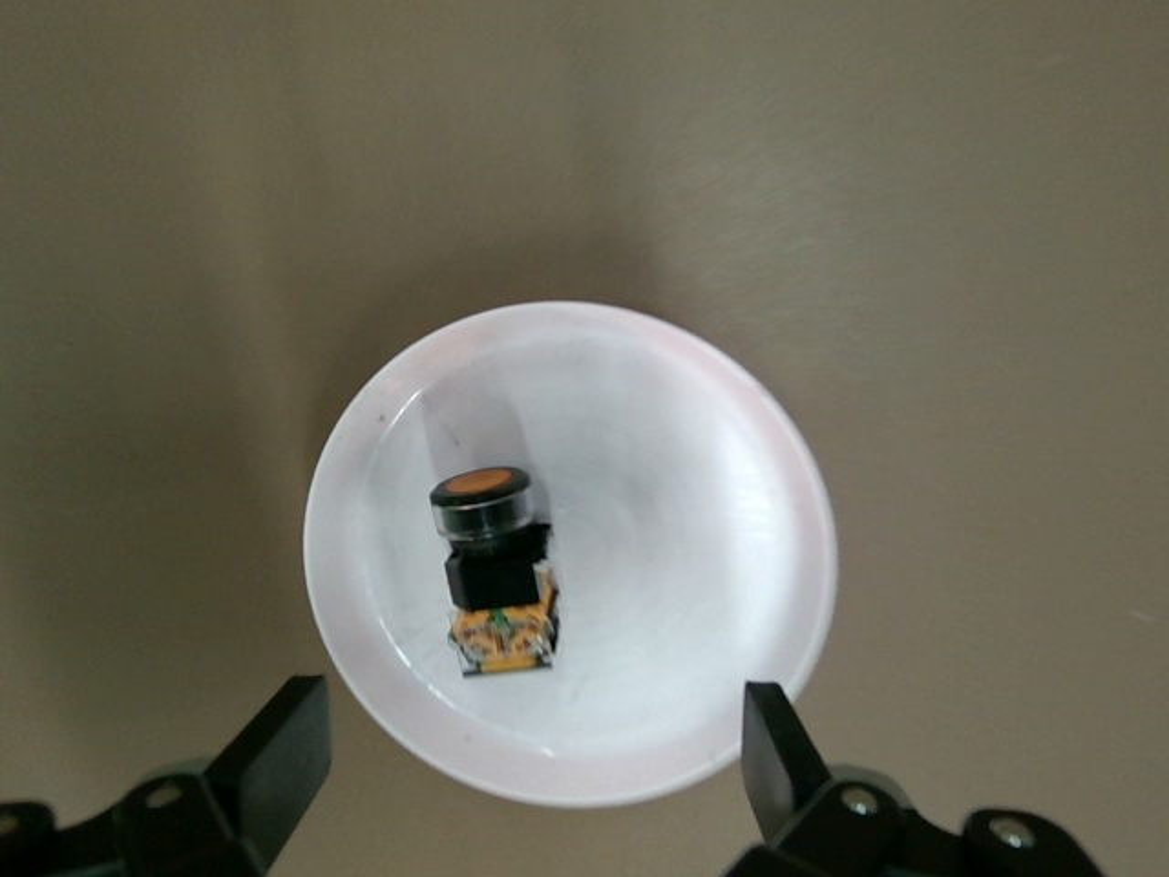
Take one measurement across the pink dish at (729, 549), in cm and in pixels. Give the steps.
True size: about 18.3 cm
Edges: (395, 737), (742, 369)
Size in pixels = sqrt((742 - 395)^2 + (737 - 369)^2) = 506 px
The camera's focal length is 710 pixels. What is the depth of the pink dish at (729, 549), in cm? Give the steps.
Depth = focal length * true size / size in pixels = 710 * 18.3 / 506 = 25.7 cm
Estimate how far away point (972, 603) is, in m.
0.255
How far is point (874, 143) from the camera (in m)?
0.227
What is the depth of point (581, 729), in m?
0.269
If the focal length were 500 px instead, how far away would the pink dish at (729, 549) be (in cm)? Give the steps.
Depth = focal length * true size / size in pixels = 500 * 18.3 / 506 = 18.1 cm
